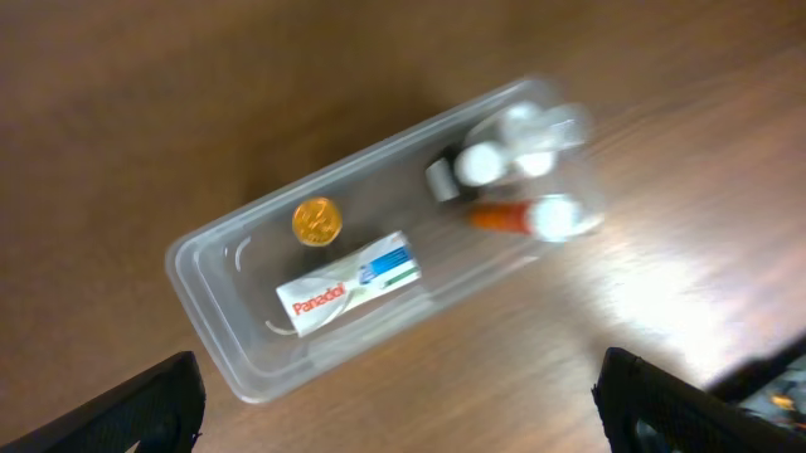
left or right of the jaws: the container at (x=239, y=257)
left
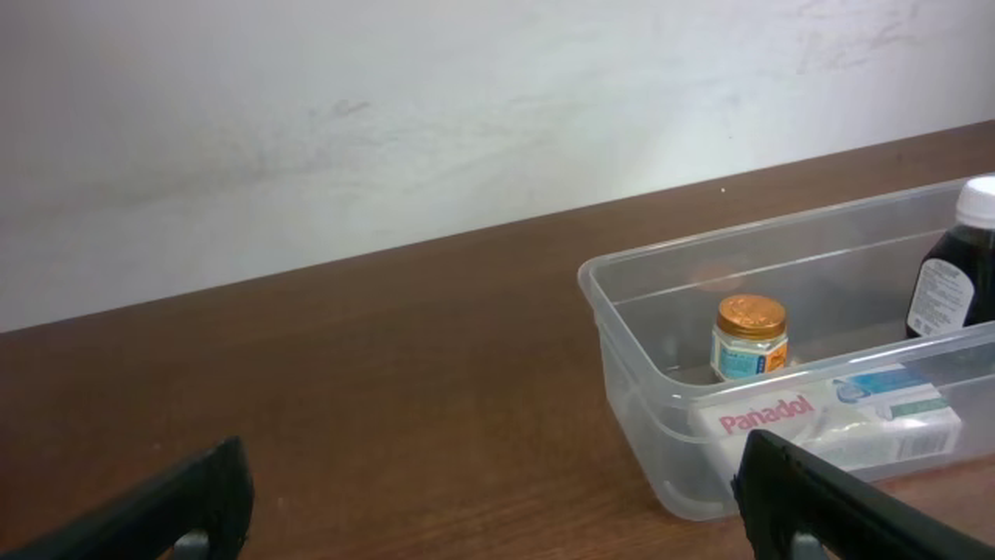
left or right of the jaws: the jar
right
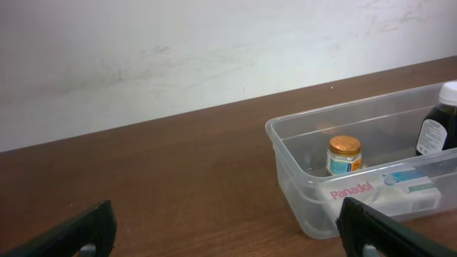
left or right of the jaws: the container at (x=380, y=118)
right
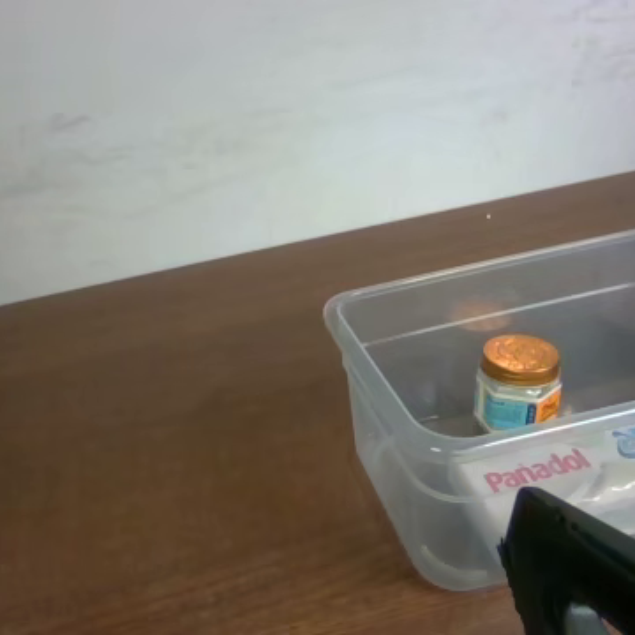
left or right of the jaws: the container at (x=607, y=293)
right
